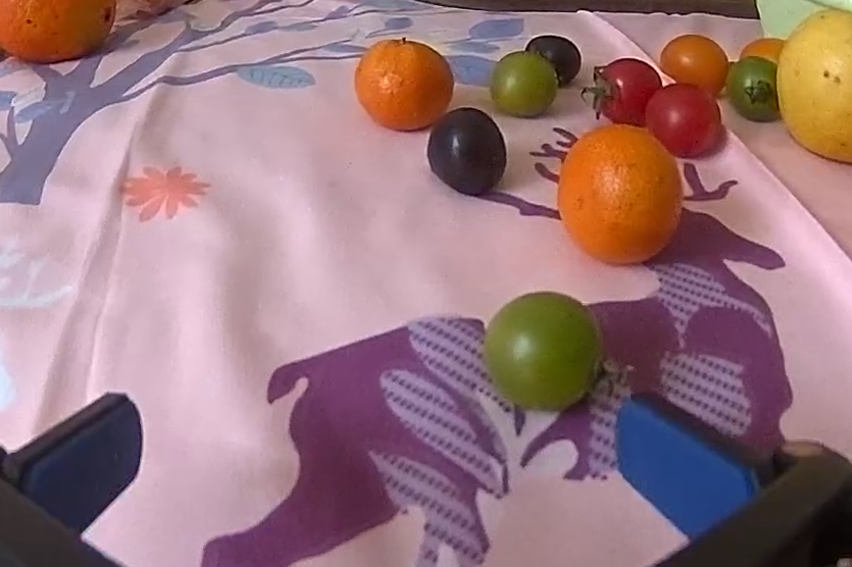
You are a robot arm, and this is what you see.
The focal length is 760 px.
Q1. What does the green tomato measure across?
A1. 28 mm

